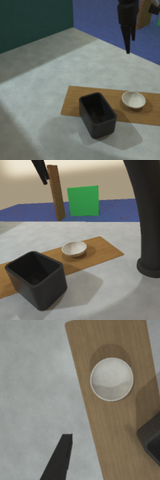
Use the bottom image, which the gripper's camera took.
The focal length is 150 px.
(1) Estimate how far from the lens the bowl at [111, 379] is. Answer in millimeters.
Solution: About 401mm.
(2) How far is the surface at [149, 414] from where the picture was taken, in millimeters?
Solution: 396mm.
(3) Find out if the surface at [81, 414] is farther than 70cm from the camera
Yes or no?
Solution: No
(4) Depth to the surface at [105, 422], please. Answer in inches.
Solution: It's about 16.5in away.
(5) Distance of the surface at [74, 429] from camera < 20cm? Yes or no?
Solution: No
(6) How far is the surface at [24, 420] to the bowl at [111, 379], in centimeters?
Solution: Straight line: 28.4cm.
